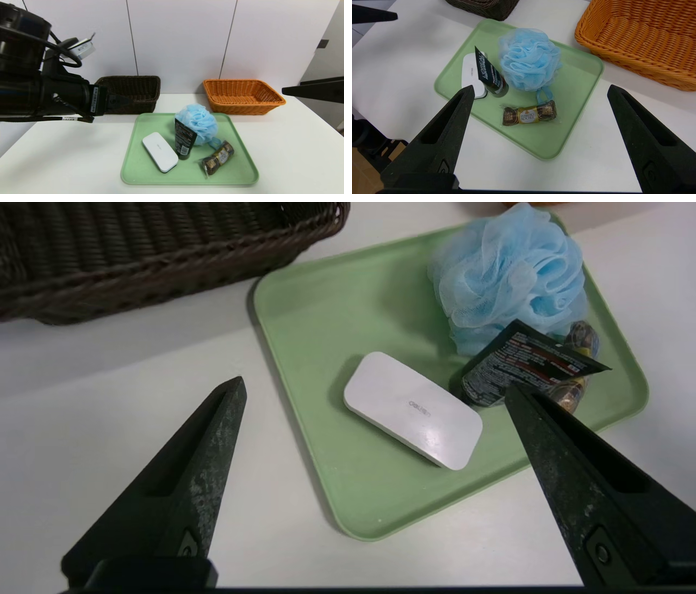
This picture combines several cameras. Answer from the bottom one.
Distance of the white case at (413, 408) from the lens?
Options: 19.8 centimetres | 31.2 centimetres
31.2 centimetres
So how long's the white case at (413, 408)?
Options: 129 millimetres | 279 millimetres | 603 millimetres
129 millimetres
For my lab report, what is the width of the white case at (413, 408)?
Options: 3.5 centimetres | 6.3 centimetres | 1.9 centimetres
6.3 centimetres
